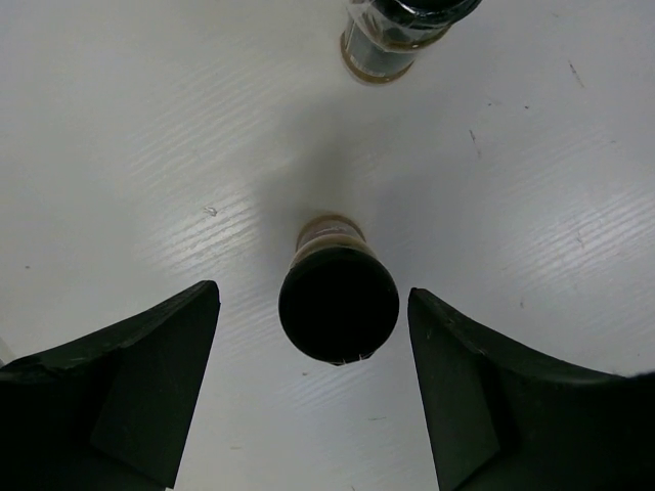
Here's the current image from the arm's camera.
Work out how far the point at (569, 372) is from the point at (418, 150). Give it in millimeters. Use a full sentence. The segment joining the point at (569, 372) and the point at (418, 150) has a length of 170 mm.
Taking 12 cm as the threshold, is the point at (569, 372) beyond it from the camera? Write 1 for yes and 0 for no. 0
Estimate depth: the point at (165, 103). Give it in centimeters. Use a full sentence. In this image, the depth of the point at (165, 103) is roughly 21.6 cm.
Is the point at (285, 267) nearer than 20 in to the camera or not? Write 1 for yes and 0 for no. 1
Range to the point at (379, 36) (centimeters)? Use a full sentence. The range from the camera to the point at (379, 36) is 13.8 cm.
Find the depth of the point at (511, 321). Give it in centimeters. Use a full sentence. Measured from the camera, the point at (511, 321) is 24.8 cm away.
